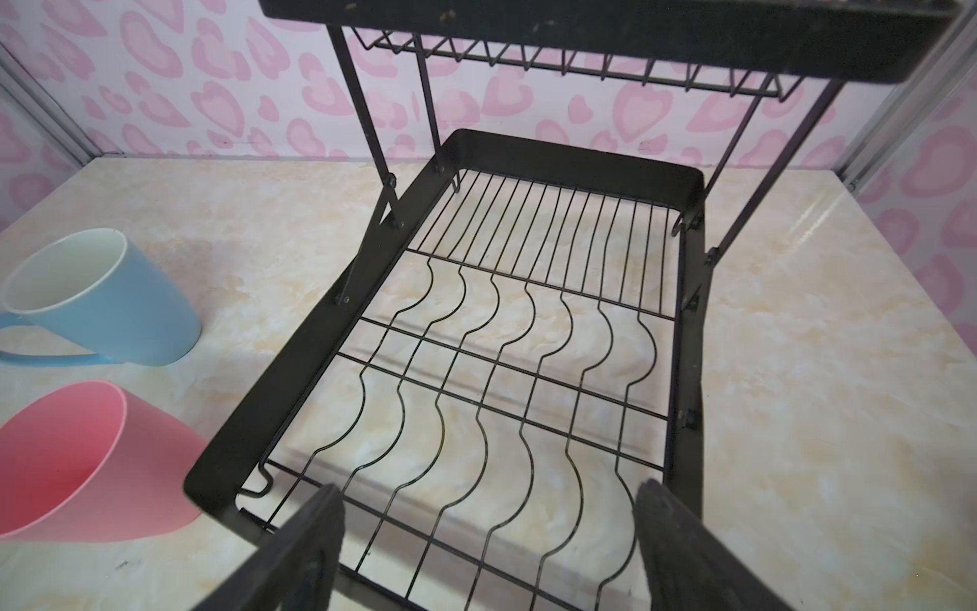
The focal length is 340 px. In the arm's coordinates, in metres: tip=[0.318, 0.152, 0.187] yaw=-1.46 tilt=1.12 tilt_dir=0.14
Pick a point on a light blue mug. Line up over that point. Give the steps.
Light blue mug: pixel (86, 298)
Where the gripper would land: (503, 553)
Offset right in the picture ≈ -0.307 m
Offset up in the picture ≈ 0.142 m
Picture right, in the arm's axes = (cos(yaw), sin(yaw)) = (cos(-1.46), sin(-1.46)) = (0.111, -0.994)
Picture up, in the arm's axes = (-sin(yaw), cos(yaw)) = (0.994, 0.111)
Move = offset right × picture right + offset up × picture up = -0.307 × (0.111, -0.994) + 0.142 × (0.994, 0.111) = (0.107, 0.321) m
Goal = tip + move = (0.318, 0.152) + (0.107, 0.321) = (0.425, 0.473) m
Distance to move = √(0.107² + 0.321²) = 0.338 m
Already lined up (within 0.02 m)? 0.338 ≥ 0.02, so no
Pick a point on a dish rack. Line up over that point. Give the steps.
Dish rack: pixel (504, 327)
Where the gripper would land: (503, 553)
Offset right in the picture ≈ 0.006 m
Offset up in the picture ≈ 0.159 m
Picture right, in the arm's axes = (cos(yaw), sin(yaw)) = (cos(-1.46), sin(-1.46)) = (0.111, -0.994)
Picture up, in the arm's axes = (-sin(yaw), cos(yaw)) = (0.994, 0.111)
Move = offset right × picture right + offset up × picture up = 0.006 × (0.111, -0.994) + 0.159 × (0.994, 0.111) = (0.159, 0.012) m
Goal = tip + move = (0.318, 0.152) + (0.159, 0.012) = (0.477, 0.164) m
Distance to move = √(0.159² + 0.012²) = 0.159 m
Already lined up (within 0.02 m)? 0.159 ≥ 0.02, so no
